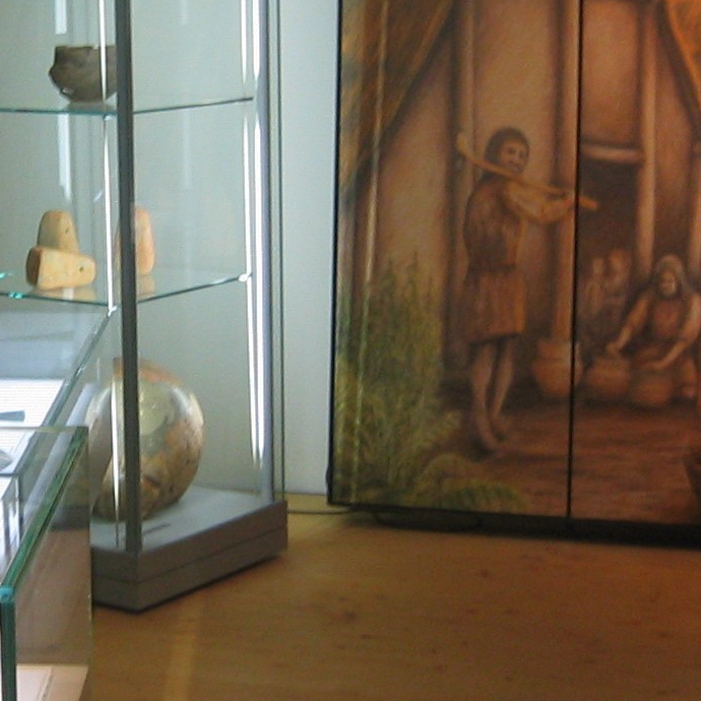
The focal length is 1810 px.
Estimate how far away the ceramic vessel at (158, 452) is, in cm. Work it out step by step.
Edge pixels: (146, 361), (146, 518)
Actual span ≈ 38.2 cm
Span in pixels = 518 − 361 = 157 px
Distance from the camera = focal length × actual span ÷ span in pixels = 1810 × 38.2 ÷ 157 = 440.4 cm
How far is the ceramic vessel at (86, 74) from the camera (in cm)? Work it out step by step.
Edge pixels: (47, 73), (116, 73)
Actual span ≈ 15.4 cm
Span in pixels = 116 − 47 = 69 px
Distance from the camera = focal length × actual span ÷ span in pixels = 1810 × 15.4 ÷ 69 = 404.0 cm
